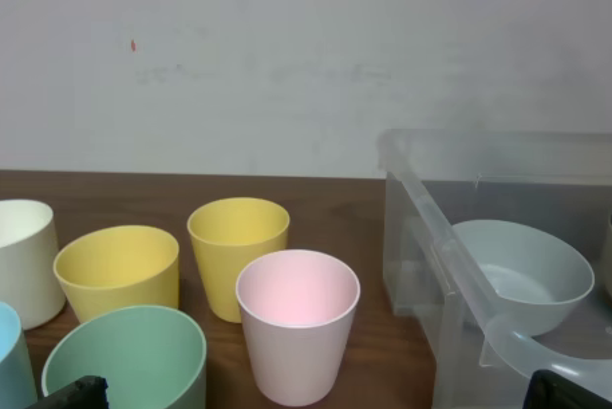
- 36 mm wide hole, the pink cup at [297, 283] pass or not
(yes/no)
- No.
